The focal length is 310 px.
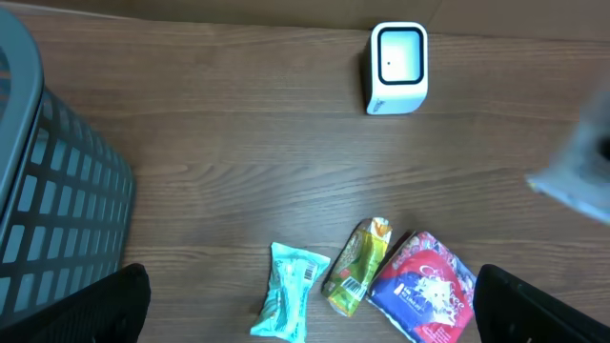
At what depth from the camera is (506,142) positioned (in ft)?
1.761

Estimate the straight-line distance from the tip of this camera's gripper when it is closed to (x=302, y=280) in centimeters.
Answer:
34.9

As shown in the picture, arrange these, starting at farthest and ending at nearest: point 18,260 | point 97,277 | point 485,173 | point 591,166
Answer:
point 485,173
point 97,277
point 591,166
point 18,260

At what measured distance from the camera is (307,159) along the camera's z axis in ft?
1.632

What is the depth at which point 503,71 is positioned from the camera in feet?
1.863

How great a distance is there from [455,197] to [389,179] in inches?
4.47

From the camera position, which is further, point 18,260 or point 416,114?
point 416,114

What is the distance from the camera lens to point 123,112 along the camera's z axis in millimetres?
487

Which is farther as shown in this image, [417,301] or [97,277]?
[417,301]

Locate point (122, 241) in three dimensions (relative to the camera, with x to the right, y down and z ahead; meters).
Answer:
(-0.254, 0.094, 0.421)

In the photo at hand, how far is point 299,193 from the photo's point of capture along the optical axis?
48.4 centimetres

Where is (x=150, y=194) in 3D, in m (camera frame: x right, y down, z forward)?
(-0.237, 0.033, 0.463)

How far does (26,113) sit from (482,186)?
57.4 centimetres

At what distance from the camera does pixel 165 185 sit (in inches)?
18.44

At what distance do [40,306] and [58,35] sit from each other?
46.1 cm

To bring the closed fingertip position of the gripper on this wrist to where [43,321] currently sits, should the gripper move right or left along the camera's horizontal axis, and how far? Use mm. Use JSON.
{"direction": "left", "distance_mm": 50}

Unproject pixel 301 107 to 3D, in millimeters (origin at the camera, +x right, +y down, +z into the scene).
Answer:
(-10, -109, 517)

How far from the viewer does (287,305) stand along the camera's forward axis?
1.351 ft

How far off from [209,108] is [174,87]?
0.067 meters

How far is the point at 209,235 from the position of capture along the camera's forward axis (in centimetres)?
45.8

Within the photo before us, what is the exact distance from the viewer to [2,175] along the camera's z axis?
0.605ft

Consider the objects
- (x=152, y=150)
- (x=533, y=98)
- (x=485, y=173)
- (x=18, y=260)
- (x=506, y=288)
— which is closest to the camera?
(x=506, y=288)

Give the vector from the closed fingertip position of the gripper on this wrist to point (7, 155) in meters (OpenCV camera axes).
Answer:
(-0.183, -0.044, 0.093)

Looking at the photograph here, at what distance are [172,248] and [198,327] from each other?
0.117 m

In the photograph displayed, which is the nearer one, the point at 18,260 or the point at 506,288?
the point at 506,288

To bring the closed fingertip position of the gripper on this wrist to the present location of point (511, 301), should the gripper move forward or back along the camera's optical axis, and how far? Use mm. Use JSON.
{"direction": "back", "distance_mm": 19}

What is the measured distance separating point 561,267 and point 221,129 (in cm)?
59.4
